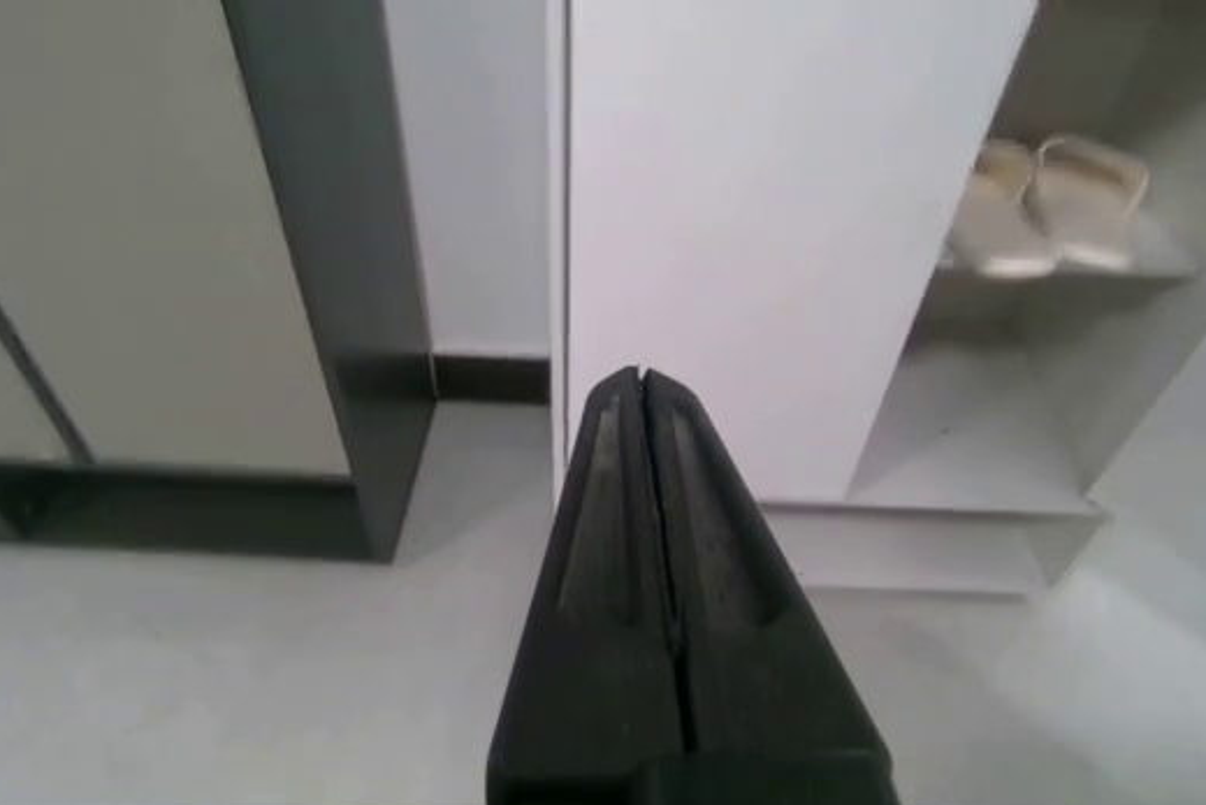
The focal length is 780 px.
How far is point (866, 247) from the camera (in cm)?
50.4
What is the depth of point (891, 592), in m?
0.78
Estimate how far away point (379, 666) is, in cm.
72.8
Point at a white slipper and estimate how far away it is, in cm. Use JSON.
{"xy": [1088, 184], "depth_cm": 63.7}
